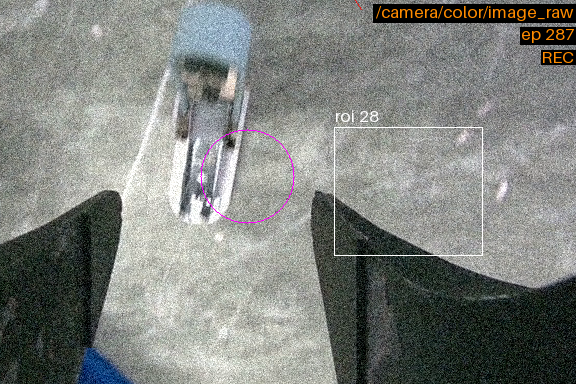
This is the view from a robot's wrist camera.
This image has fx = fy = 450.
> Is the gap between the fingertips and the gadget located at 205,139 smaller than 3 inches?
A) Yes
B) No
A
